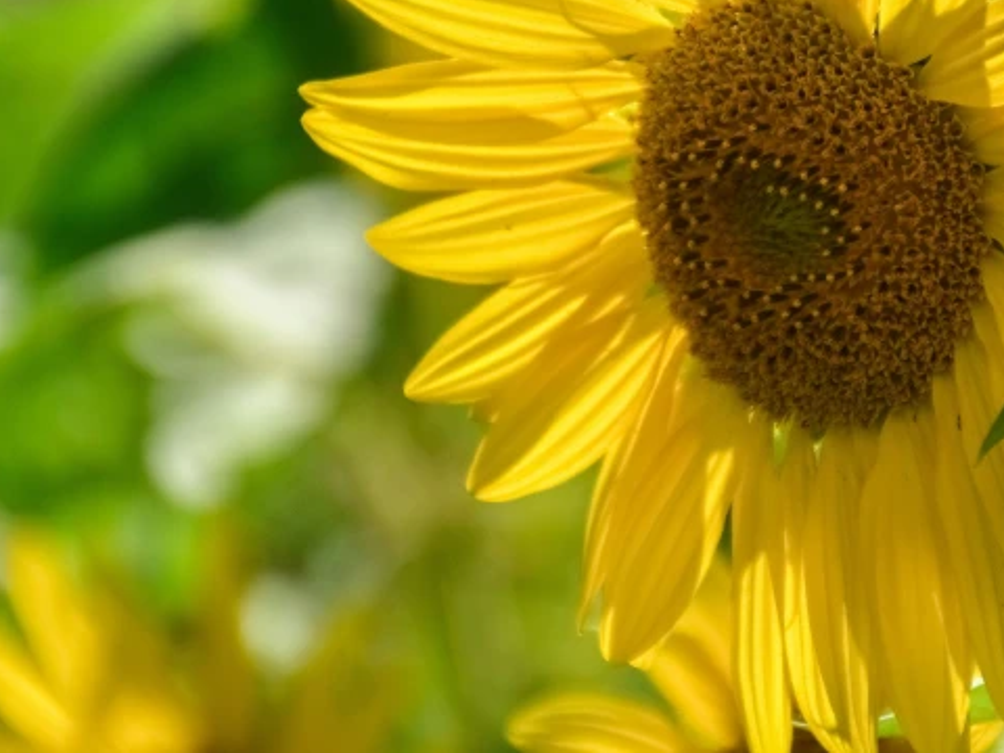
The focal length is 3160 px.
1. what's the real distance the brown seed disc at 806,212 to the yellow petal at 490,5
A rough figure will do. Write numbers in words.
Three inches.
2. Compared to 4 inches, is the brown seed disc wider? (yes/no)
No.
